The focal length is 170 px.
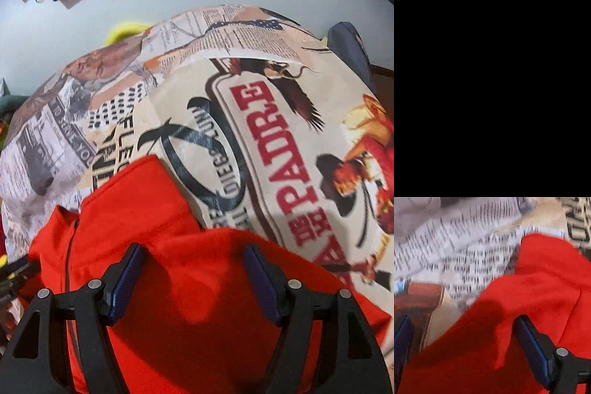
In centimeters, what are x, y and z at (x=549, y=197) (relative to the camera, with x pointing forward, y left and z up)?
(20.1, -8.7, 13.3)

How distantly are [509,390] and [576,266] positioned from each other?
0.102 metres

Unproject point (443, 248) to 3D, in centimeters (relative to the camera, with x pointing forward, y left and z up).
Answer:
(15.4, 4.7, 4.5)

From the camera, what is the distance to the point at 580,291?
0.113 meters

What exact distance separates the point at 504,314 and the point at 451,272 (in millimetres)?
70

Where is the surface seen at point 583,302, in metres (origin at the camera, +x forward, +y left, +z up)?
(0.111, -0.067, -0.007)

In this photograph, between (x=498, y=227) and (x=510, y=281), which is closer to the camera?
(x=510, y=281)

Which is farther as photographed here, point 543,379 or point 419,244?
point 419,244

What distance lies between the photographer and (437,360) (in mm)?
96

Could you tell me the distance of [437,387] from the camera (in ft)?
0.297

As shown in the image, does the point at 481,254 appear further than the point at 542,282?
Yes

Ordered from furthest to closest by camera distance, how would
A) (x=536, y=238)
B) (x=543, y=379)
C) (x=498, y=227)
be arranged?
(x=498, y=227) → (x=536, y=238) → (x=543, y=379)

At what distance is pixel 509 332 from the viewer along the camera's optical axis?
107mm

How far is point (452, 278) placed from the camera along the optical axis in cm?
14.2

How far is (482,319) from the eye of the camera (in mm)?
99

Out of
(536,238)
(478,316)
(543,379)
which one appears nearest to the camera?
(543,379)

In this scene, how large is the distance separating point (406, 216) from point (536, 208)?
160 millimetres

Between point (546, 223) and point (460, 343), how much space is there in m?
0.168

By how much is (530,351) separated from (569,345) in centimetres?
3.8

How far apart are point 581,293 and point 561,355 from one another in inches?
2.17

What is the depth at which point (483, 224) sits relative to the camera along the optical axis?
16.7 cm

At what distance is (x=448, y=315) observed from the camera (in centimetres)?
11.8

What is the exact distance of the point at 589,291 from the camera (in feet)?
0.374
